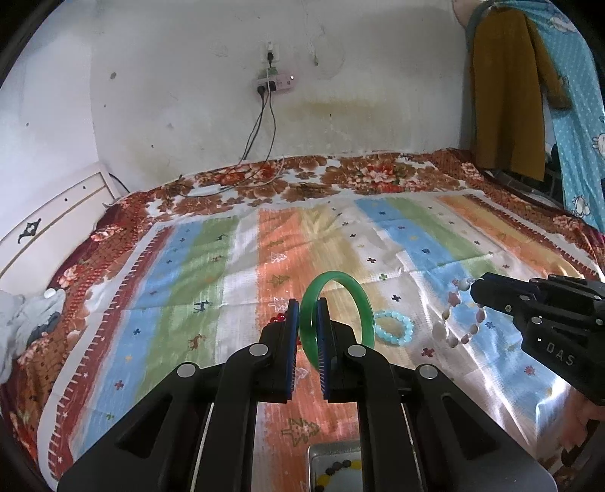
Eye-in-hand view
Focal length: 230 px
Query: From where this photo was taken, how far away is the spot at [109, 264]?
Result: about 50.3 cm
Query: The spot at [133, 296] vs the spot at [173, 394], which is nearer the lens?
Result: the spot at [173, 394]
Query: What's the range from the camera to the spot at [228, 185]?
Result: about 92.9 cm
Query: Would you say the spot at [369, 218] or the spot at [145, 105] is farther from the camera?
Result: the spot at [145, 105]
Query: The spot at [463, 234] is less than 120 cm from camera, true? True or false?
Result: true
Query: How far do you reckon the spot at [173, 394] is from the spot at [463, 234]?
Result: about 69.4 cm
